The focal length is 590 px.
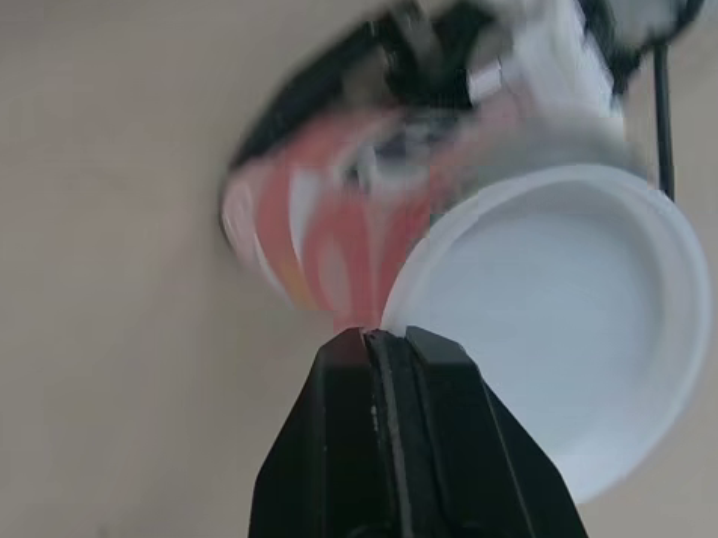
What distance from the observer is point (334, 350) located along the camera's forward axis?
8.2 centimetres

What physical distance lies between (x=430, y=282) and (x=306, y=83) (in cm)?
13.2

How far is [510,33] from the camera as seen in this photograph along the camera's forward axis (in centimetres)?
16.0

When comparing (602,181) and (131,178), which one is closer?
(602,181)

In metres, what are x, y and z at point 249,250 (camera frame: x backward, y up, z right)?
(-0.207, 0.006, -0.038)

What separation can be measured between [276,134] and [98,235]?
0.07 m

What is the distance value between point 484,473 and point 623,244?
71 mm

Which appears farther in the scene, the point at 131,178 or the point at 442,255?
the point at 131,178

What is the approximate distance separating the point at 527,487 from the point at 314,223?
0.322 ft

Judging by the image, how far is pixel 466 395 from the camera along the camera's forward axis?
7.1 cm

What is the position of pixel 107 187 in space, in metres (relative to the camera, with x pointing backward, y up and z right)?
(-0.209, 0.029, -0.090)

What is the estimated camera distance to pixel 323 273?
0.456 ft

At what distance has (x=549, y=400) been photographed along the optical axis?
0.12 metres

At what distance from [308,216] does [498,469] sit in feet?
0.34

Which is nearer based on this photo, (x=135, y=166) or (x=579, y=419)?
(x=579, y=419)

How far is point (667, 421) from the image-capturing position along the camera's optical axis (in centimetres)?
12.5

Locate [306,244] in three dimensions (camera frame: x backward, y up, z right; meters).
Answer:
(-0.157, 0.006, -0.014)

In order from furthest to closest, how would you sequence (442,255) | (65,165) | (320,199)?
1. (65,165)
2. (320,199)
3. (442,255)

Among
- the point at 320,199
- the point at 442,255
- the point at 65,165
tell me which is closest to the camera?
the point at 442,255

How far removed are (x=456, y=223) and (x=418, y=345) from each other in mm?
27

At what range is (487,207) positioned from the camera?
4.05 inches

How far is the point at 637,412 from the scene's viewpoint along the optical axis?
0.410 feet

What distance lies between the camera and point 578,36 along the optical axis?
0.511 ft
